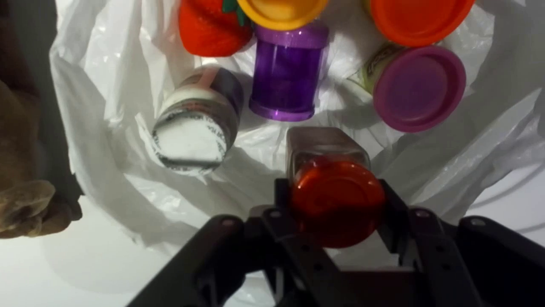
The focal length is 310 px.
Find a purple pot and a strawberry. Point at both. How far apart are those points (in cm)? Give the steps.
Purple pot: at (286, 78), depth ≈ 19.4 cm
Strawberry: at (210, 30), depth ≈ 17.8 cm
Difference in the image plane ≈ 5.0 cm
Depth difference = 19.4 - 17.8 = 1.6 cm
Distance = sqrt(difference in the image plane^2 + depth difference^2) = sqrt(5.0^2 + 1.6^2) = 5.2 cm
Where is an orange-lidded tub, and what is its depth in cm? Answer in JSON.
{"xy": [419, 19], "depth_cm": 16.2}
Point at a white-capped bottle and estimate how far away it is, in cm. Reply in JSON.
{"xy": [197, 121], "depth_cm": 15.7}
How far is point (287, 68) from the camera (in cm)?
19.0
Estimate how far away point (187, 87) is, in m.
0.175
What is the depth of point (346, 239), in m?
0.148
